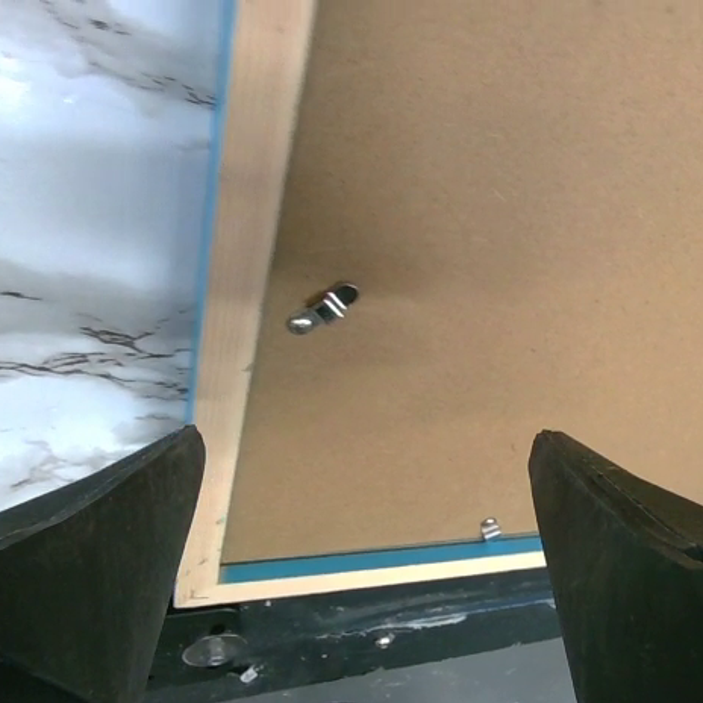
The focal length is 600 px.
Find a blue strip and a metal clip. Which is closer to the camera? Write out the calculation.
Blue strip: at (228, 26), depth ≈ 12.5 cm
Metal clip: at (324, 309), depth ≈ 16.8 cm
Comparison: 12.5 < 16.8
Closer to the camera: blue strip
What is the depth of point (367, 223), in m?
0.157
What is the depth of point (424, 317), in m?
0.183
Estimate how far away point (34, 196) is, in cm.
13.7
